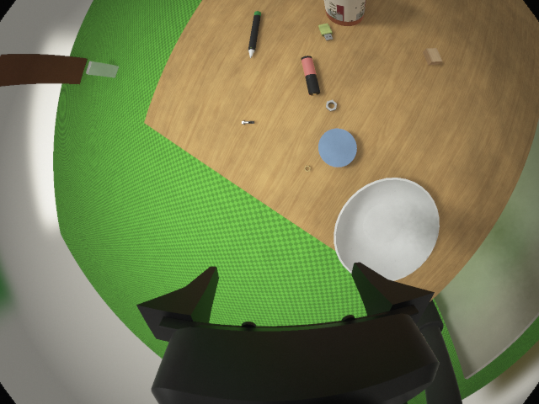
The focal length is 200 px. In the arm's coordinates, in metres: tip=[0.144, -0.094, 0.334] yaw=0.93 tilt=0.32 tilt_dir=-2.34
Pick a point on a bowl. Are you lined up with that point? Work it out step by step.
Bowl: at (387, 228)
Going straight down, the gripper lands at: (319, 188)
Error right in the picture ≈ 0.124 m
Error up in the picture ≈ -0.058 m
Picture right, in the arm's axes = (cos(yaw), sin(yaw)) = (cos(0.93), sin(0.93)) = (0.598, 0.802)
Picture up, in the arm's axes = (-sin(yaw), cos(yaw)) = (-0.802, 0.598)
Move = error right · picture right + error up · picture up = 0.124 · (0.598, 0.802) + (-0.058) · (-0.802, 0.598) = (0.121, 0.065) m
New position = tip + move = (0.144, -0.094) + (0.121, 0.065) = (0.265, -0.029) m
Length of the move = √(0.121² + 0.065²) = 0.137 m
Lined up (within 0.02 m)? 0.137 ≥ 0.02, so no
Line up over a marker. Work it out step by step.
Marker: at (254, 33)
Going straight down, the gripper lands at: (319, 188)
Error right in the picture ≈ -0.107 m
Error up in the picture ≈ 0.281 m
Picture right, in the arm's axes = (cos(yaw), sin(yaw)) = (cos(0.93), sin(0.93)) = (0.598, 0.802)
Picture up, in the arm's axes = (-sin(yaw), cos(yaw)) = (-0.802, 0.598)
Move = error right · picture right + error up · picture up = -0.107 · (0.598, 0.802) + 0.281 · (-0.802, 0.598) = (-0.289, 0.082) m
New position = tip + move = (0.144, -0.094) + (-0.289, 0.082) = (-0.145, -0.012) m
Length of the move = √((-0.289)² + 0.082²) = 0.300 m
Lined up before moving (within 0.02 m)? 0.300 ≥ 0.02, so no
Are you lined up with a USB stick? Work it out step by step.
USB stick: at (326, 31)
Going straight down, the gripper lands at: (319, 188)
Error right in the picture ≈ 0.016 m
Error up in the picture ≈ 0.269 m
Picture right, in the arm's axes = (cos(yaw), sin(yaw)) = (cos(0.93), sin(0.93)) = (0.598, 0.802)
Picture up, in the arm's axes = (-sin(yaw), cos(yaw)) = (-0.802, 0.598)
Move = error right · picture right + error up · picture up = 0.016 · (0.598, 0.802) + 0.269 · (-0.802, 0.598) = (-0.206, 0.174) m
New position = tip + move = (0.144, -0.094) + (-0.206, 0.174) = (-0.062, 0.080) m
Length of the move = √((-0.206)² + 0.174²) = 0.270 m
Lined up (within 0.02 m)? 0.270 ≥ 0.02, so no
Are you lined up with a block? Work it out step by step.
Block: at (432, 56)
Going straight down, the gripper lands at: (319, 188)
Error right in the picture ≈ 0.194 m
Error up in the picture ≈ 0.237 m
Picture right, in the arm's axes = (cos(yaw), sin(yaw)) = (cos(0.93), sin(0.93)) = (0.598, 0.802)
Picture up, in the arm's axes = (-sin(yaw), cos(yaw)) = (-0.802, 0.598)
Move = error right · picture right + error up · picture up = 0.194 · (0.598, 0.802) + 0.237 · (-0.802, 0.598) = (-0.074, 0.297) m
New position = tip + move = (0.144, -0.094) + (-0.074, 0.297) = (0.070, 0.203) m
Length of the move = √((-0.074)² + 0.297²) = 0.306 m
Lined up (within 0.02 m)? 0.306 ≥ 0.02, so no
